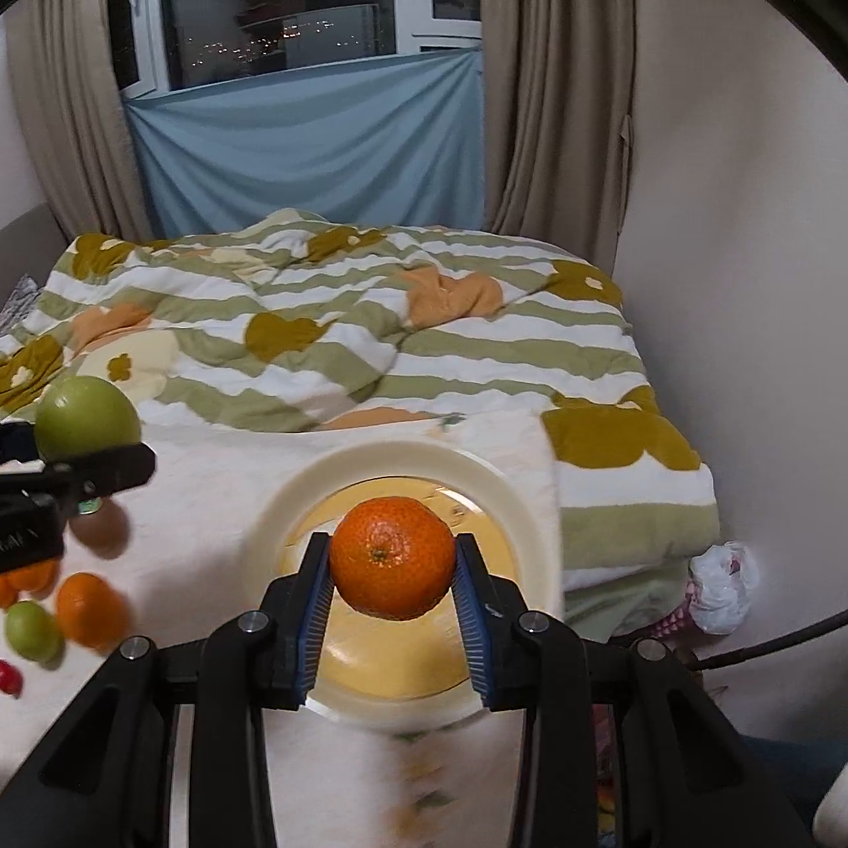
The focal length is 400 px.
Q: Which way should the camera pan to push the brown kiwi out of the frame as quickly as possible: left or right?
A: right
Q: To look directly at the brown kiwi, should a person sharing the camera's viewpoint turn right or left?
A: left
